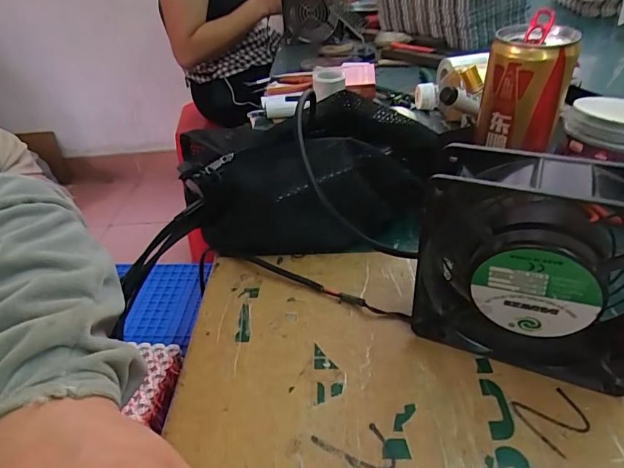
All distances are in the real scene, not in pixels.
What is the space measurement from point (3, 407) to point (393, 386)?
195 millimetres

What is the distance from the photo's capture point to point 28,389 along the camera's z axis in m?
0.189

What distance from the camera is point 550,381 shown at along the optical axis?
0.249 meters

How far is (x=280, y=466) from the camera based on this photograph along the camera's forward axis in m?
0.221

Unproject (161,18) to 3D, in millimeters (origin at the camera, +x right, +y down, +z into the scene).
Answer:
(-417, -598, 1177)

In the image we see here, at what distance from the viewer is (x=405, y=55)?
741 millimetres

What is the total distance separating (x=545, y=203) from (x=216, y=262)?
0.796ft

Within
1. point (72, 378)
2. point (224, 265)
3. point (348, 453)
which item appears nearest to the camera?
point (72, 378)

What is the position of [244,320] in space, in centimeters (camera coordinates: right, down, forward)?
(-4.8, 6.1, 30.0)

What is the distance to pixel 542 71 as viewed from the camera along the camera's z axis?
0.290 metres

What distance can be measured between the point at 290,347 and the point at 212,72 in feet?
3.411

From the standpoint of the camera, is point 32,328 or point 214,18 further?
point 214,18

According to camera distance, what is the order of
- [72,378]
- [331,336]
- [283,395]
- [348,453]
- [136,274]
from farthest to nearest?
1. [136,274]
2. [331,336]
3. [283,395]
4. [348,453]
5. [72,378]

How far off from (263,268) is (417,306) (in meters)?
0.126

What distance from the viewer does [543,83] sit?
0.968 feet

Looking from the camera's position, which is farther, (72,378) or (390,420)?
(390,420)

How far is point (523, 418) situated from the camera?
23.3cm

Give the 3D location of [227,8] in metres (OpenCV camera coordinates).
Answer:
(-0.218, -0.584, 1.100)

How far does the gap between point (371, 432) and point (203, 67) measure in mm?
1132

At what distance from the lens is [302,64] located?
28.29 inches

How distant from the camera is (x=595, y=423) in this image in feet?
0.748

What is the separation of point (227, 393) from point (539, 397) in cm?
17.9

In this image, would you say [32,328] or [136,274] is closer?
[32,328]
